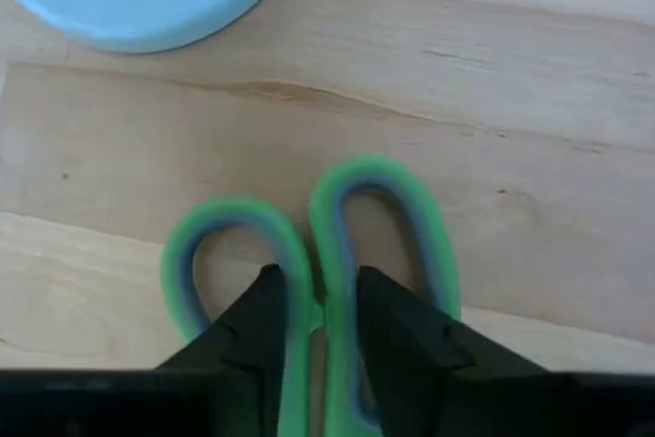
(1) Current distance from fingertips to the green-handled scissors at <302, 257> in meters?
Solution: 0.008 m
